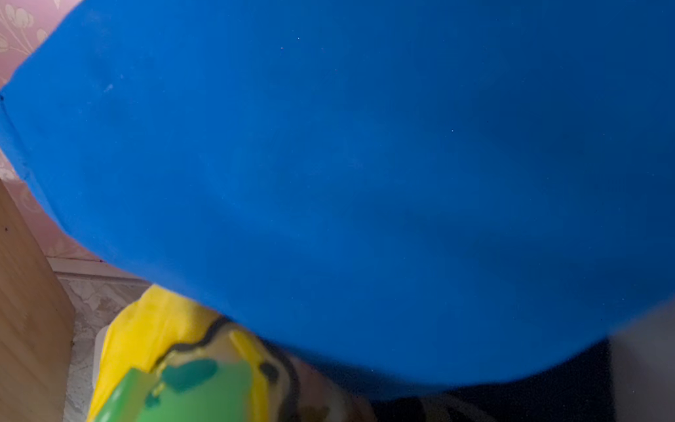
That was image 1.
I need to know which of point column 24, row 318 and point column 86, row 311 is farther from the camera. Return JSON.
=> {"value": "point column 86, row 311"}
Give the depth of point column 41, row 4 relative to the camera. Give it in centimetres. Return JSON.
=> {"value_cm": 33.9}
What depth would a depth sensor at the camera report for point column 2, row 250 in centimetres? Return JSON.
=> {"value_cm": 37.8}
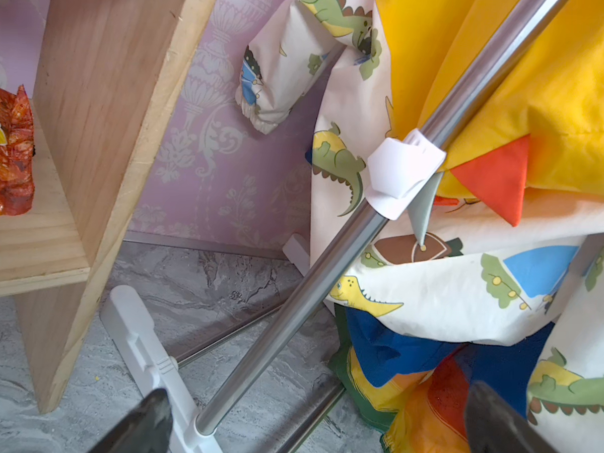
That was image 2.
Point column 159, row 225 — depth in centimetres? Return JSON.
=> {"value_cm": 60.5}
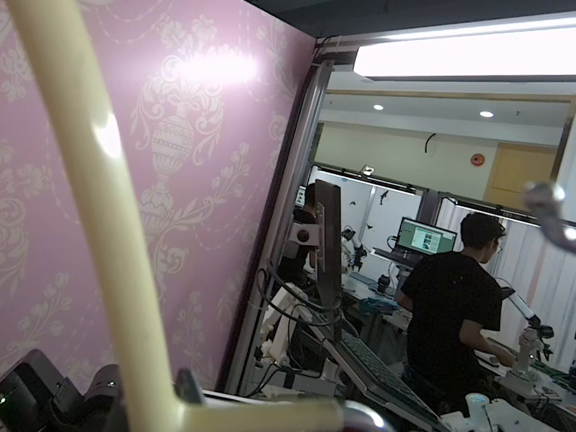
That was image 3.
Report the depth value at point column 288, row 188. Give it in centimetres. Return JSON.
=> {"value_cm": 87.3}
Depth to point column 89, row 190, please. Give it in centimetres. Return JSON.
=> {"value_cm": 5.1}
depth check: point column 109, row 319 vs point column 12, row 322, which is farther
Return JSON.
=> {"value": "point column 12, row 322"}
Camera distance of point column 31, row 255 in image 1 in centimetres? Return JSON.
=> {"value_cm": 43.9}
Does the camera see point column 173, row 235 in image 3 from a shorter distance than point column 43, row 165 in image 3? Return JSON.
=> {"value": false}
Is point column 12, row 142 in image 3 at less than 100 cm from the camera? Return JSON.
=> {"value": true}
